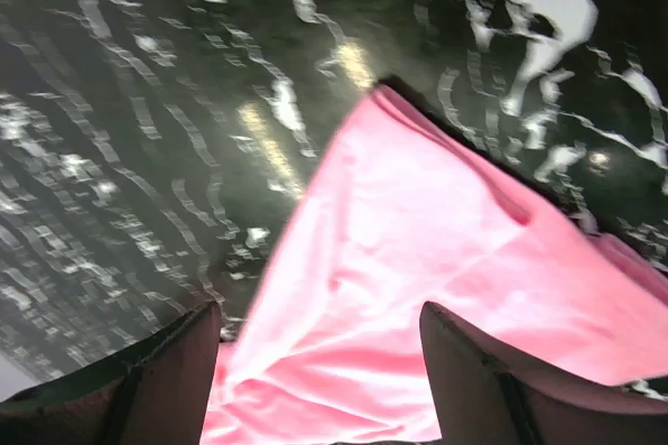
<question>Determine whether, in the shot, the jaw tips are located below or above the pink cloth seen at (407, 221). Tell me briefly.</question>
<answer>In the shot, the jaw tips are below the pink cloth seen at (407, 221).</answer>
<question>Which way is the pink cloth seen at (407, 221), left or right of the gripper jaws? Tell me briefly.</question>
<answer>Right, no doubt.</answer>
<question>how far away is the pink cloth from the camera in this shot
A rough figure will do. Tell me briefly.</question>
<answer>25 cm, roughly.</answer>
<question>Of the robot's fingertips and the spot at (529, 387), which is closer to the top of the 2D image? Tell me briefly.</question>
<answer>The robot's fingertips are closer to the top edge than the spot at (529, 387).</answer>
